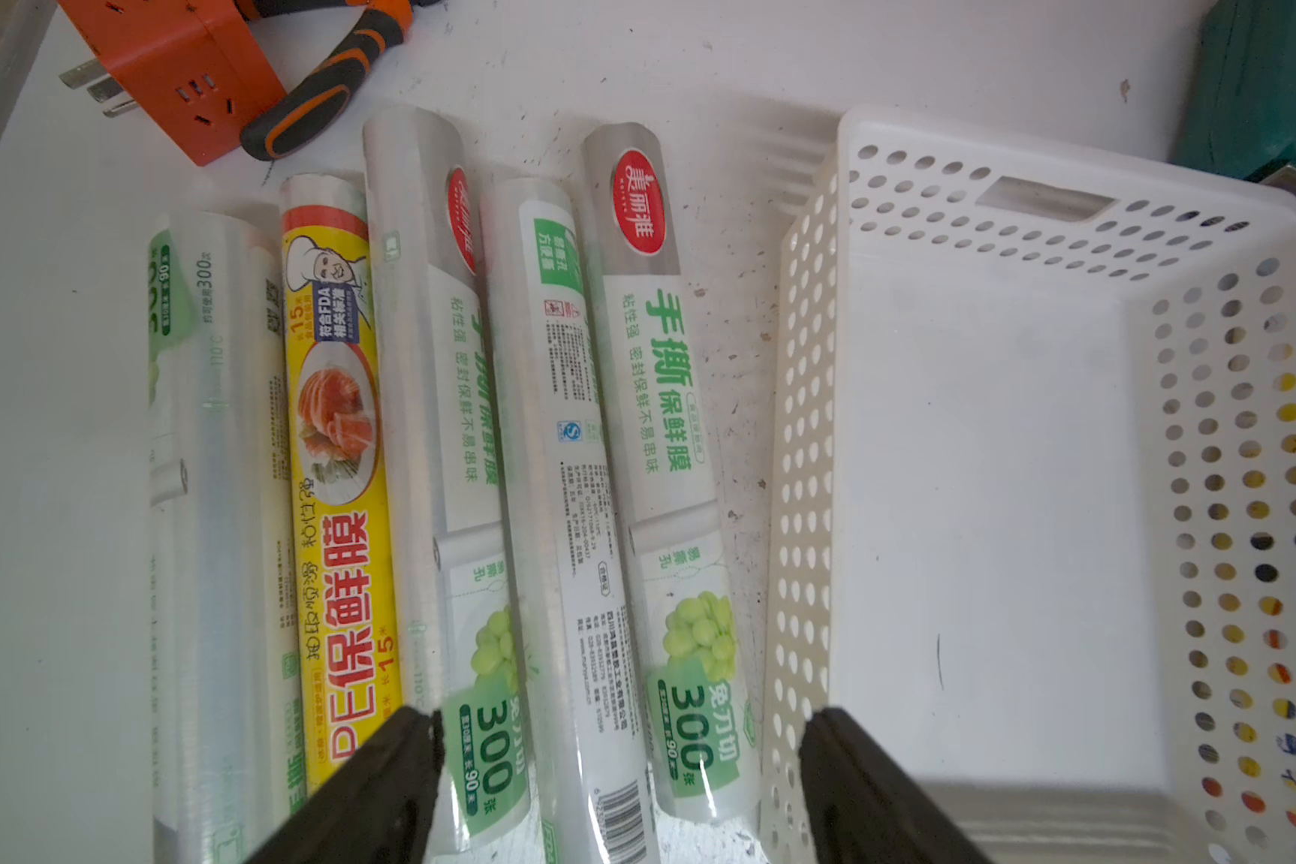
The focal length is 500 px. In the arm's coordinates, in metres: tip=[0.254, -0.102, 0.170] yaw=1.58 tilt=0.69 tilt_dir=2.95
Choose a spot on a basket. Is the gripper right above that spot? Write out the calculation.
Basket: at (1056, 561)
Spot straight below the gripper: (577, 640)
Offset right in the image ≈ 0.278 m
Offset up in the image ≈ 0.028 m
Image right, in the arm's axes = (cos(yaw), sin(yaw)) = (cos(1.58), sin(1.58)) = (-0.009, 1.000)
Image up, in the arm's axes = (-sin(yaw), cos(yaw)) = (-1.000, -0.009)
Move = offset right × image right + offset up × image up = 0.278 × (-0.009, 1.000) + 0.028 × (-1.000, -0.009) = (-0.031, 0.278) m
Goal = tip + move = (0.254, -0.102) + (-0.031, 0.278) = (0.223, 0.176) m
Distance to move = √((-0.031)² + 0.278²) = 0.280 m
Lined up (within 0.02 m)? 0.280 ≥ 0.02, so no
